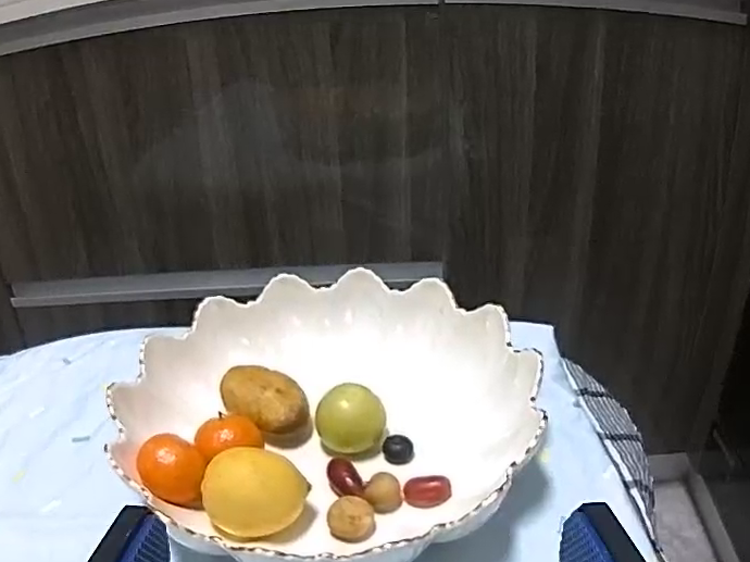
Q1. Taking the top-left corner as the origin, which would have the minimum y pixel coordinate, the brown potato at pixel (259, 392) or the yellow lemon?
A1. the brown potato

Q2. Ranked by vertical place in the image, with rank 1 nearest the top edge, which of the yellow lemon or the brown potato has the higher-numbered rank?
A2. the yellow lemon

